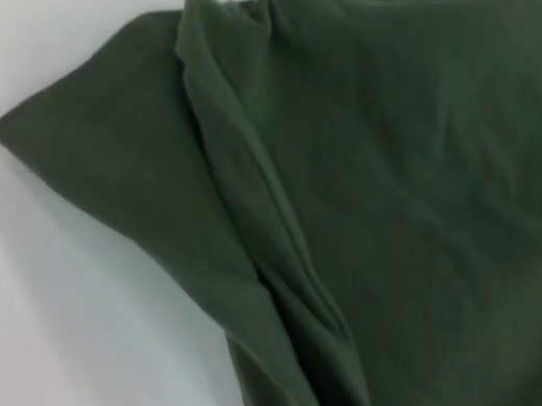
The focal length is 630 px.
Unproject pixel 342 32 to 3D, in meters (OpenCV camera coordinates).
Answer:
(0.028, -0.066, 0.251)

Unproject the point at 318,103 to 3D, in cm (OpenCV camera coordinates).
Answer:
(1.8, -3.8, 24.7)

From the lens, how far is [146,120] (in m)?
0.223

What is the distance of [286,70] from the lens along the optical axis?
0.802 ft

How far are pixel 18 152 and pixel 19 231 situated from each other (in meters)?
0.027

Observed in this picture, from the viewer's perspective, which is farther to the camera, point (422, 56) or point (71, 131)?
point (422, 56)

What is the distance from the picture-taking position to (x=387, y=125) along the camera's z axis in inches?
9.89

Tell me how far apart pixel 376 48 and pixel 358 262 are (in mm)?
87

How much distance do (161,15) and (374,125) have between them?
0.301 ft

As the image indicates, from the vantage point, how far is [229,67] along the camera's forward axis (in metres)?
0.233

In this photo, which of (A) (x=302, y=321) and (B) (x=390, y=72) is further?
(B) (x=390, y=72)

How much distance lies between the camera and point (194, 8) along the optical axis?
0.754ft

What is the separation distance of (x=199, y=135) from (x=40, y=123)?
0.055m

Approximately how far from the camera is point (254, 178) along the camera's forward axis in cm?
22.1

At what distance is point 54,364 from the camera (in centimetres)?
20.5

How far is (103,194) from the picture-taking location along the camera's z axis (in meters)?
0.212

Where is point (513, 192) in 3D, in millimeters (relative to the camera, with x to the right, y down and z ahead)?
(97, -4, 260)

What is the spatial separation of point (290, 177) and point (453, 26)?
0.331ft

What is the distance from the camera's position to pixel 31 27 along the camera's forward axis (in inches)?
9.61

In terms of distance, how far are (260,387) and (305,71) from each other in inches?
4.74
